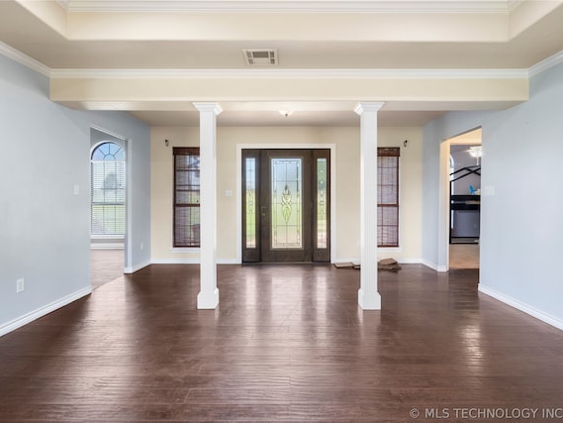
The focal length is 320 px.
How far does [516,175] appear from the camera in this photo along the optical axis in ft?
11.8

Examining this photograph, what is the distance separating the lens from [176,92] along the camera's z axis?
11.3ft

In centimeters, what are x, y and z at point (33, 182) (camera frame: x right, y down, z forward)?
(-251, -29, 324)

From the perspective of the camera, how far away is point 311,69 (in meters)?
3.37

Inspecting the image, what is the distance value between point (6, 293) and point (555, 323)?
5178 millimetres

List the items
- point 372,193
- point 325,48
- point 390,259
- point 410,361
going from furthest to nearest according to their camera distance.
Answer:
point 390,259 → point 372,193 → point 325,48 → point 410,361

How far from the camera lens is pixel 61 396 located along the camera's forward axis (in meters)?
2.01

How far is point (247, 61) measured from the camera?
10.4 ft

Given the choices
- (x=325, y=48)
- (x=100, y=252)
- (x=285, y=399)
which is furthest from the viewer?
(x=100, y=252)

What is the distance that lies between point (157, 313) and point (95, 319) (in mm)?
598

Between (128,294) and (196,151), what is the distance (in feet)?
9.52

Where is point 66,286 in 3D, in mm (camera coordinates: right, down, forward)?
(-2533, 888, 3777)

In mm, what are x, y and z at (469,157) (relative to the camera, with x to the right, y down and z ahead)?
(5340, -1545, 8988)

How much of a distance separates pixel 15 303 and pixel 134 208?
2496 mm

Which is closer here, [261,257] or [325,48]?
[325,48]

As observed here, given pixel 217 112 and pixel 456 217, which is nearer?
pixel 217 112

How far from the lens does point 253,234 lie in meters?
6.03

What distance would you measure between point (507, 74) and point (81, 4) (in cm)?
416

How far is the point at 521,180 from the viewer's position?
3.52m

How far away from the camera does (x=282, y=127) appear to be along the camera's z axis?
5.90 m

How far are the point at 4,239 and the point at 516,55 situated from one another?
507 cm

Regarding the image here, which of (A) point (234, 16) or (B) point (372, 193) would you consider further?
(B) point (372, 193)

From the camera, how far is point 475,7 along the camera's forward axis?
8.90 ft
